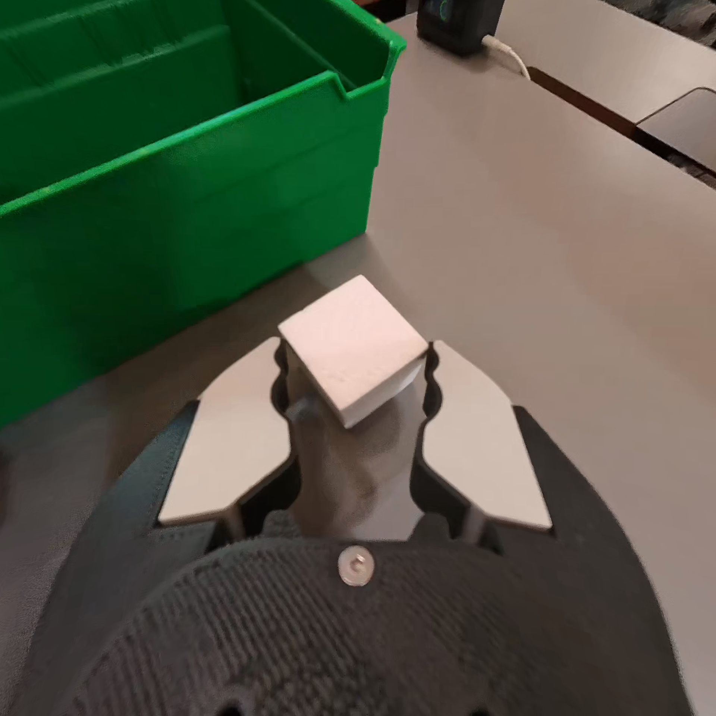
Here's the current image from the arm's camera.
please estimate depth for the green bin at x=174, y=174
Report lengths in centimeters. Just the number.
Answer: 10.8
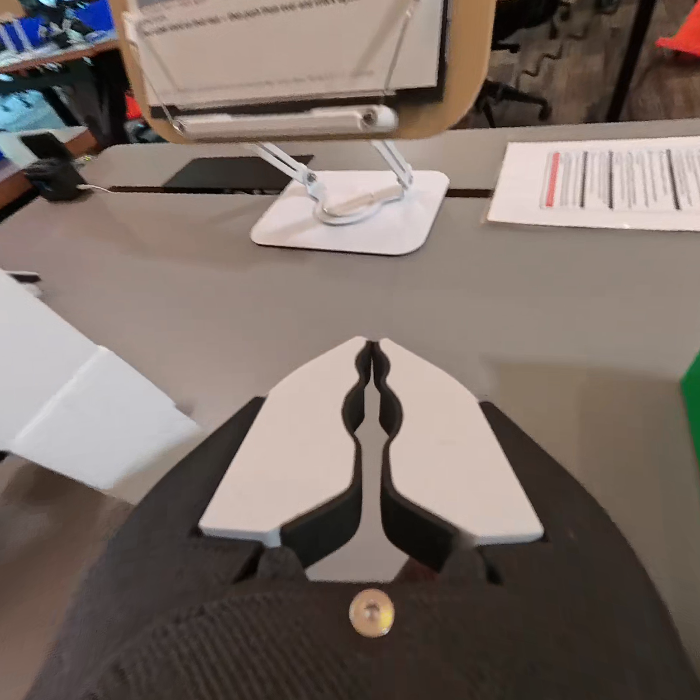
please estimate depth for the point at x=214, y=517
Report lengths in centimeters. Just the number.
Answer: 6.8
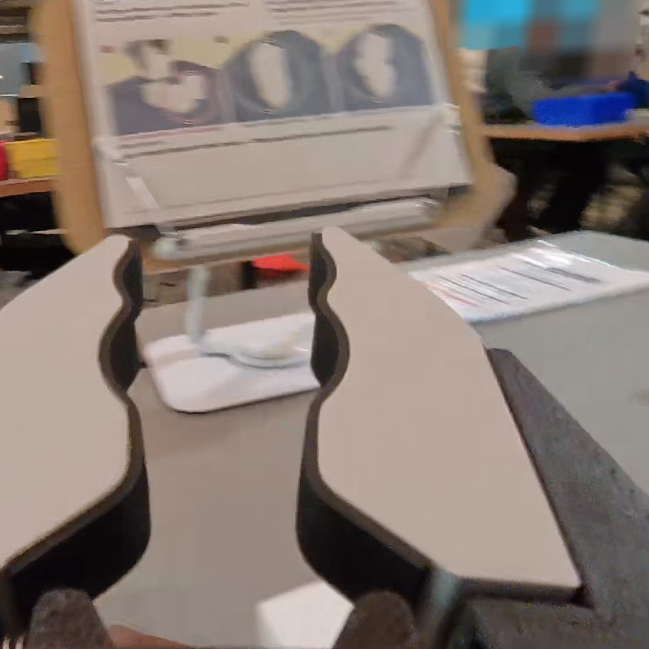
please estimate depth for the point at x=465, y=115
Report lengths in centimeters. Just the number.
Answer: 51.3
